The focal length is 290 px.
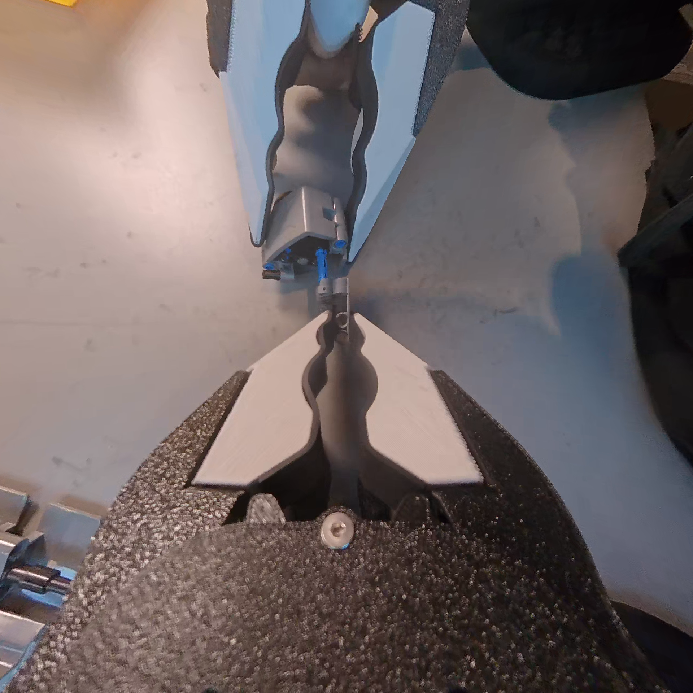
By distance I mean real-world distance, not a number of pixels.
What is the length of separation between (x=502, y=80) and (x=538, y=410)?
250 millimetres

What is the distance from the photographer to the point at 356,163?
0.140 m

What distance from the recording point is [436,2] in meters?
0.114

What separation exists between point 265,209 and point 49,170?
14.0 cm

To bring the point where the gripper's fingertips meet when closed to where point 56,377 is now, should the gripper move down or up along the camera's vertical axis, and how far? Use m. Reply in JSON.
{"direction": "down", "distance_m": 0.029}

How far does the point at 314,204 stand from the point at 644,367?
0.697 ft

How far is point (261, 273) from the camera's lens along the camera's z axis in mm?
164

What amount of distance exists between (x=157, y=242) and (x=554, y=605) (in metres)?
0.205

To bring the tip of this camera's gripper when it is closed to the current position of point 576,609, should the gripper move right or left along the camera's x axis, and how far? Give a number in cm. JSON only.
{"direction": "right", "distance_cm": 3.7}

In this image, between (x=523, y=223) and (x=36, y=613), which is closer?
(x=36, y=613)

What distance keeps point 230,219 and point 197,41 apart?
0.145 m

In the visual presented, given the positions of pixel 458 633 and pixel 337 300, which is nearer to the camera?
pixel 458 633

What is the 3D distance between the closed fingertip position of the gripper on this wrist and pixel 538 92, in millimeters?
241

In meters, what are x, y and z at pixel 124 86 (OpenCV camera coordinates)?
(-0.142, -0.166, 0.186)

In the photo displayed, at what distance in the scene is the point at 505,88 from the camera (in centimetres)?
22.3

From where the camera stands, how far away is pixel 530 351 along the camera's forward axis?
0.169 meters

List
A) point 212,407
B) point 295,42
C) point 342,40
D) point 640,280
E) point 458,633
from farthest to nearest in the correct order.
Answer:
point 640,280 → point 342,40 → point 295,42 → point 212,407 → point 458,633

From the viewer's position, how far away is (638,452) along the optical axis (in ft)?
0.526

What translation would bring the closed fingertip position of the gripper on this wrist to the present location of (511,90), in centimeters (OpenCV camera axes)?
(12.7, -18.2, 7.1)

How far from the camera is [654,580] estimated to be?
0.144 meters

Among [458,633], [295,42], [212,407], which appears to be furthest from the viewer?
[295,42]

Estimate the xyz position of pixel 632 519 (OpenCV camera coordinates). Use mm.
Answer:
(148, 90, 151)

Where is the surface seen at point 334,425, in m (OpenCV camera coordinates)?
(-0.006, 0.040, 0.148)

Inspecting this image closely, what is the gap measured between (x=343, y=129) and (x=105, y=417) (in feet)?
0.722

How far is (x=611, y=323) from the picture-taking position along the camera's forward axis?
0.180 metres

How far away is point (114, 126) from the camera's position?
178 millimetres

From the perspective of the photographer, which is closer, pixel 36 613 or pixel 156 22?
pixel 36 613
